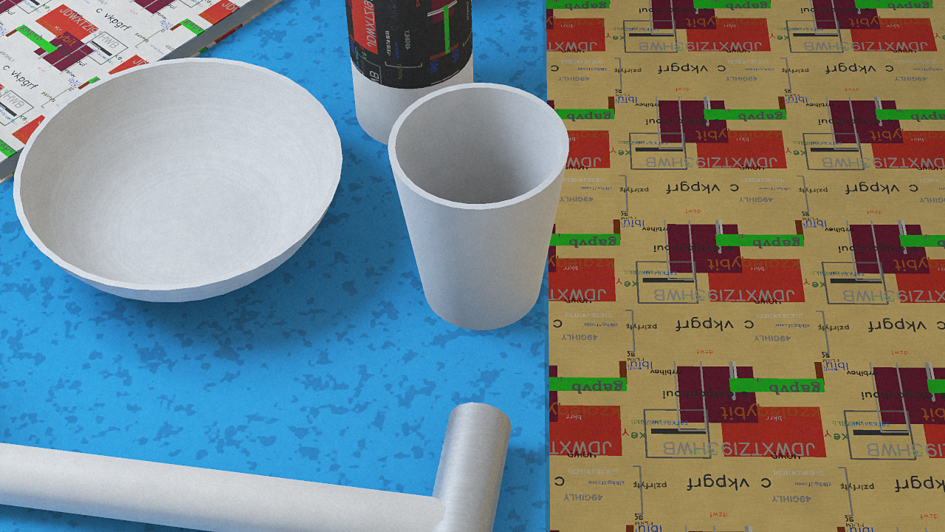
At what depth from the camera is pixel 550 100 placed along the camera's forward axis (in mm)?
1787

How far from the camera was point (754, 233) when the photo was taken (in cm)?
165.7

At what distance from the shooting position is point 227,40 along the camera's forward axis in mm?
919

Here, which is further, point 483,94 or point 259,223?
point 259,223

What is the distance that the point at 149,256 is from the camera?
0.812 metres

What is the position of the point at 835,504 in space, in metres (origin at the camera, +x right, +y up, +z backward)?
(0.303, -0.199, -1.451)

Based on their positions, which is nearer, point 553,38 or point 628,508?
point 628,508

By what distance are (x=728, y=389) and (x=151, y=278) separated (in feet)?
2.717

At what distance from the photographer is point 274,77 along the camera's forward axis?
32.86 inches

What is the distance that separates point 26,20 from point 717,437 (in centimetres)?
78.7

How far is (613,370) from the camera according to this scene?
5.085ft

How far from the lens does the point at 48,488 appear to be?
70.4 cm

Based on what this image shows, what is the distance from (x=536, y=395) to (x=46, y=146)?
10.26 inches

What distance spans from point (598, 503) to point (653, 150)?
0.427 m

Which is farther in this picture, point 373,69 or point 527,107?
point 373,69

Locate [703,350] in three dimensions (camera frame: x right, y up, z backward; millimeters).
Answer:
(208, -76, -1563)

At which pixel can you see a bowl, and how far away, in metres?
(179, 178), 0.845 metres

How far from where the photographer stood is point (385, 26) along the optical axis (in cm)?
80.4
